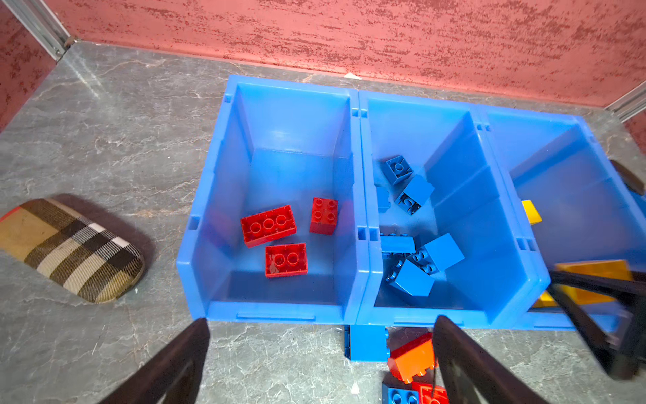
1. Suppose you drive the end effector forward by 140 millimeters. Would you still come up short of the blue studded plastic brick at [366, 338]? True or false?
false
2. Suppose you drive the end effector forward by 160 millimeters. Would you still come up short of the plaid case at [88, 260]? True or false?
false
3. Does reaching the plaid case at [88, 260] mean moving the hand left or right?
Confirmed: left.
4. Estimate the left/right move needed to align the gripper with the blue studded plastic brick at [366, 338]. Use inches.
My estimate is 1.9 inches right.
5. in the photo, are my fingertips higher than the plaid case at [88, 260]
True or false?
False.
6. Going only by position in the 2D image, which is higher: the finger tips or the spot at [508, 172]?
In the 2D image, the spot at [508, 172] appears higher than the finger tips.
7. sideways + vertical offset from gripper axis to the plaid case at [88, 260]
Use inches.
You'd move 9.5 inches left and 2.7 inches down.
